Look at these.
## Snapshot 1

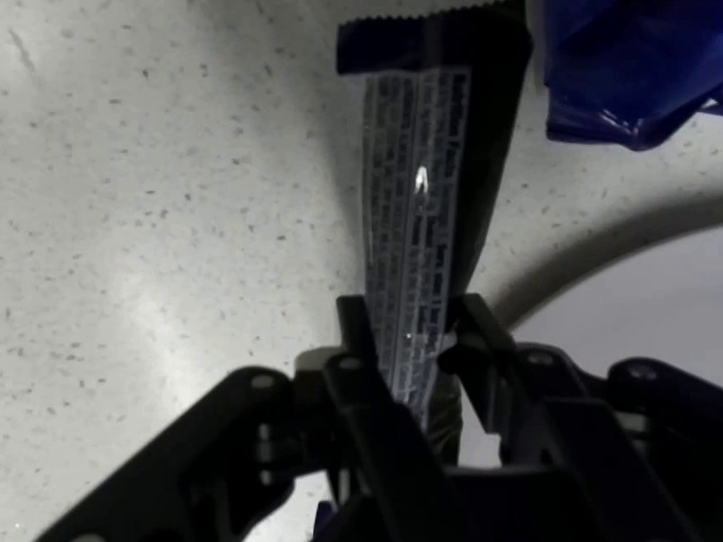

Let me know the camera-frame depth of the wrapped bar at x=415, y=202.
around 5.7 inches
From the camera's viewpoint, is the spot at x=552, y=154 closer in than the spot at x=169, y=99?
nope
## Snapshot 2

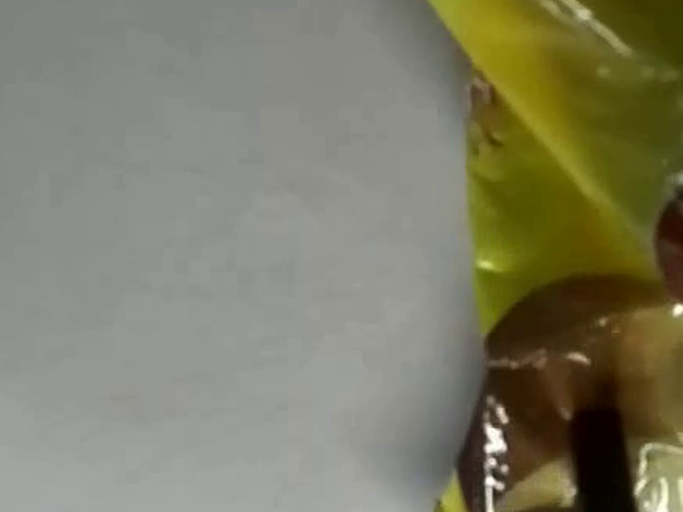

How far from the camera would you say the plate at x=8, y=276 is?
around 7.7 inches
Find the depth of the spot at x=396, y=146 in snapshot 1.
around 5.7 inches
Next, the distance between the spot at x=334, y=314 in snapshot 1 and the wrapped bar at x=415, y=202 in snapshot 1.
around 3.4 inches
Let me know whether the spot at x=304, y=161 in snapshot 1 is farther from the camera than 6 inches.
yep
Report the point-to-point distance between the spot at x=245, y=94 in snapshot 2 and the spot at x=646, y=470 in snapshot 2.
around 3.2 inches
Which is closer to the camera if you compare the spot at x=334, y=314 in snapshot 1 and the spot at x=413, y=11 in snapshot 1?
the spot at x=413, y=11 in snapshot 1
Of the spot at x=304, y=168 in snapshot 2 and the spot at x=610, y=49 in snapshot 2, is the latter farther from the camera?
nope
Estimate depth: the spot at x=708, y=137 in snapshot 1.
around 8.9 inches
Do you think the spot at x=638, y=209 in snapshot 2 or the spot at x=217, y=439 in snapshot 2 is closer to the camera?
the spot at x=638, y=209 in snapshot 2
